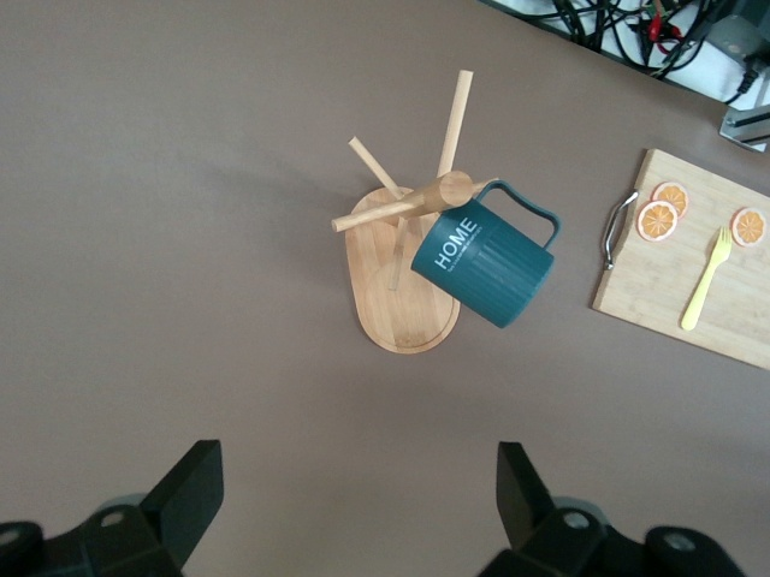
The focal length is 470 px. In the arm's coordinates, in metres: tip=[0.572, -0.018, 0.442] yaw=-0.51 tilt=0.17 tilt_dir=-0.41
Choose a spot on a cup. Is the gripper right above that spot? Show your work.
Cup: at (485, 262)
Where the gripper would land: (322, 318)
Offset right in the image ≈ 0.123 m
Offset up in the image ≈ 0.070 m
Image right, in the arm's axes = (cos(yaw), sin(yaw)) = (cos(-0.51), sin(-0.51)) = (0.873, -0.488)
Image up, in the arm's axes = (-sin(yaw), cos(yaw)) = (0.488, 0.873)
Move = offset right × image right + offset up × image up = 0.123 × (0.873, -0.488) + 0.070 × (0.488, 0.873) = (0.142, 0.001) m
Goal = tip + move = (0.572, -0.018) + (0.142, 0.001) = (0.714, -0.017) m
Distance to move = √(0.142² + 0.001²) = 0.142 m
Lined up (within 0.02 m)? 0.142 ≥ 0.02, so no
